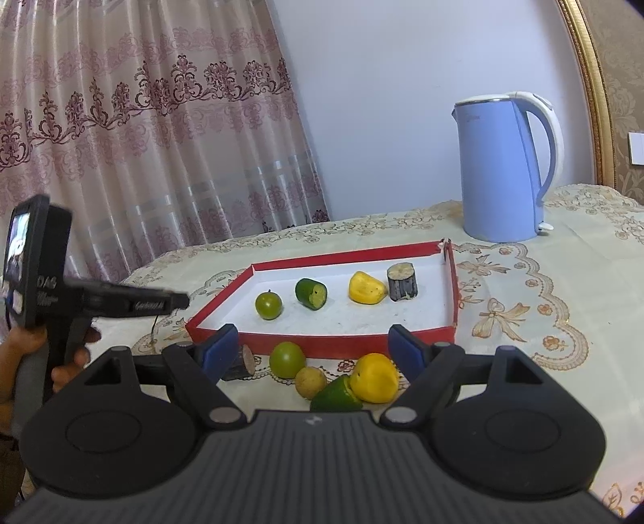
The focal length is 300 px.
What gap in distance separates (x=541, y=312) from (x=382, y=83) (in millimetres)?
1099

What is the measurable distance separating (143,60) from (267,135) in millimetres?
668

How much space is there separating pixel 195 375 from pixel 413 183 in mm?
1238

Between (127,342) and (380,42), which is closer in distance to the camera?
(127,342)

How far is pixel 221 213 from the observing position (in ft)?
3.783

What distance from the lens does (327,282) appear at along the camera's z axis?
435 mm

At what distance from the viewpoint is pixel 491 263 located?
0.362 metres

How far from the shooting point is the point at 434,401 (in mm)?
60

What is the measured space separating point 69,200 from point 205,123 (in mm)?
605

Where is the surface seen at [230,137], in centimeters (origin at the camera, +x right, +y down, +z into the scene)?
(-35.2, -49.8, 115.1)

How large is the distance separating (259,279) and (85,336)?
327 millimetres

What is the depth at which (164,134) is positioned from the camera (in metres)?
1.003

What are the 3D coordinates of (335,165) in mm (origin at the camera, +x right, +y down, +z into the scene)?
(99, -435, 1382)

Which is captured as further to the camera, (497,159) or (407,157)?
(407,157)

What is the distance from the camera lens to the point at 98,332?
0.648 feet

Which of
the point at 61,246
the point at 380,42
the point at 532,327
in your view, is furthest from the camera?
the point at 380,42

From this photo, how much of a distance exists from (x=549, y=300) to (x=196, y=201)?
3.896ft

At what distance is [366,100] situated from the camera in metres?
1.121

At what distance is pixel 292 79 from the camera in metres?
1.284

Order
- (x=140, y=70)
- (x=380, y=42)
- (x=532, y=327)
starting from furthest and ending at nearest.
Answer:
(x=380, y=42) → (x=140, y=70) → (x=532, y=327)

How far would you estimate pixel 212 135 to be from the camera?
1.082 meters

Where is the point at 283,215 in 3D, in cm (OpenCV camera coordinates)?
(-14.9, -19.9, 142.2)

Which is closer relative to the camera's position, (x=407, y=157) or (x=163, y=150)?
(x=163, y=150)
